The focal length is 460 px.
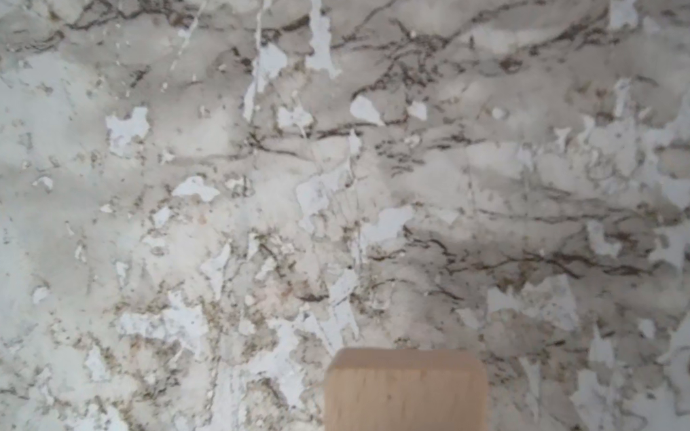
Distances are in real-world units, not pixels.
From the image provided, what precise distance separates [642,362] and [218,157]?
0.119 meters

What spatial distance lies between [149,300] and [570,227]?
119mm

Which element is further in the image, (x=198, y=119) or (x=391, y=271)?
(x=198, y=119)

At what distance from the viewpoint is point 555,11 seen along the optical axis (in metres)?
0.107

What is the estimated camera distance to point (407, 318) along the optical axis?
0.374ft

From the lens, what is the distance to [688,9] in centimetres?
9.8

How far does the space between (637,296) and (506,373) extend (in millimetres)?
34

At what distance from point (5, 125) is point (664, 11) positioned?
187 millimetres

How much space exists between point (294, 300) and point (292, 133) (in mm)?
42

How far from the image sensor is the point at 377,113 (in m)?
0.120

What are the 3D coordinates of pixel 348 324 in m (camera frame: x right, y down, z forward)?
(0.001, 0.027, 0.119)

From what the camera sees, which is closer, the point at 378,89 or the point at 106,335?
the point at 378,89

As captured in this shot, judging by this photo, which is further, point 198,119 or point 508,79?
point 198,119

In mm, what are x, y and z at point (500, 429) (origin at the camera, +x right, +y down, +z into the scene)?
(39, 49, 105)

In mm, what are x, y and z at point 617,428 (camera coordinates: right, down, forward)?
(64, 46, 96)

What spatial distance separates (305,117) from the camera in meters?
0.127

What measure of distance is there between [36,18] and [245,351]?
11.4cm

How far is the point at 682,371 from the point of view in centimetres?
9.3

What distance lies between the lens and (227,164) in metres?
0.134

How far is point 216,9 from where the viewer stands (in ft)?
0.451

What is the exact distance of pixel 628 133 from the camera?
10.0 centimetres
